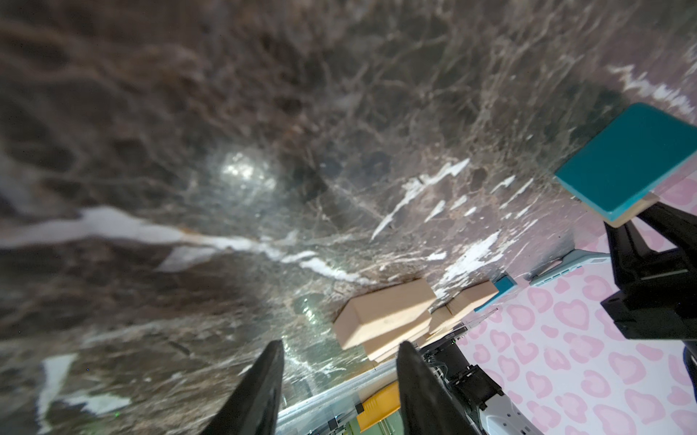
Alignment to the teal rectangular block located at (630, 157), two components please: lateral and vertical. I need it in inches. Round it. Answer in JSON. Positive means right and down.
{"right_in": 5, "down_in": -2}

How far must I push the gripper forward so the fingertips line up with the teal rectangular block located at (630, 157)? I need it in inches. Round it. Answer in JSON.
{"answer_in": 2}

